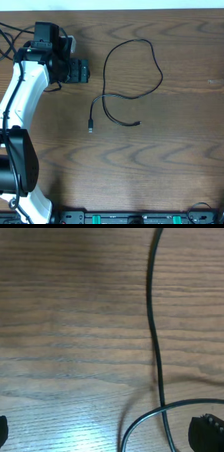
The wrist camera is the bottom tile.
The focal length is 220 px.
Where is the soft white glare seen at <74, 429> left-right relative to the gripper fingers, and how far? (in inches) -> left 0.9in
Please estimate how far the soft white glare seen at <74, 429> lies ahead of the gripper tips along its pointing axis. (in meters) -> approx. 0.080m
